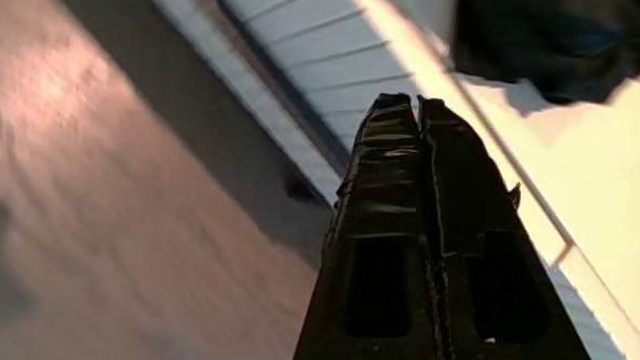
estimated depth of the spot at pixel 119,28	29 inches
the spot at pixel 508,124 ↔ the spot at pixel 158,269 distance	18 inches
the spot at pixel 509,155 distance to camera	16 inches
